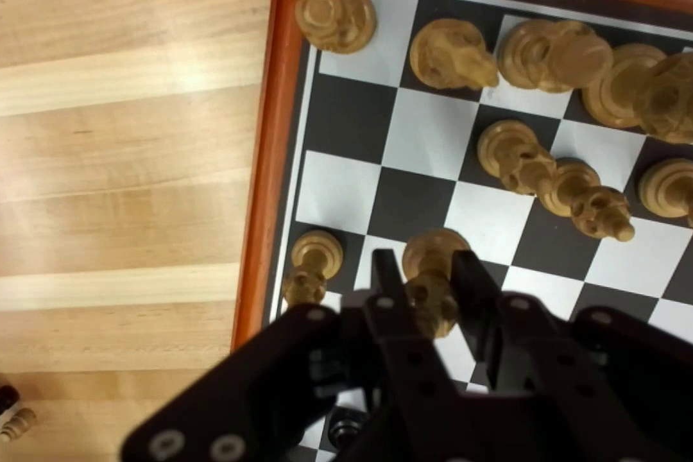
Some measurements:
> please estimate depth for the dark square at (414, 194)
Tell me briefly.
Depth: 251 mm.
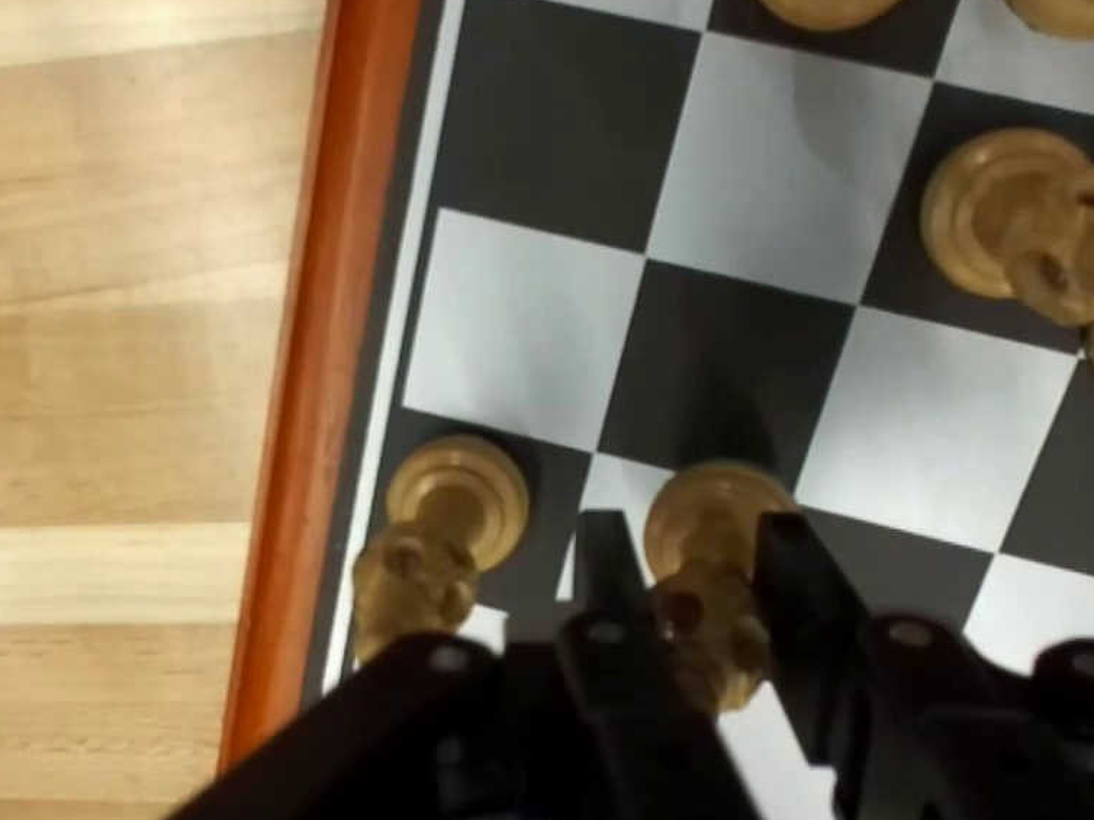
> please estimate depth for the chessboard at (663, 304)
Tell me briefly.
Depth: 204 mm.
